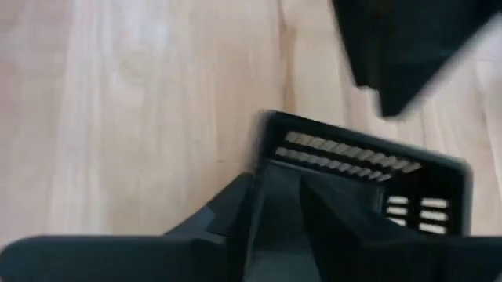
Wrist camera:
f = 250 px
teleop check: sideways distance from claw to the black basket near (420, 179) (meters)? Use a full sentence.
Laterally, the black basket near (420, 179) lies away from the gripper tips by 0.082 m right.
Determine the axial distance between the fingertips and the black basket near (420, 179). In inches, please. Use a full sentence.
Along the tool axis, the black basket near (420, 179) sits beyond the tool tip by 1.0 in.
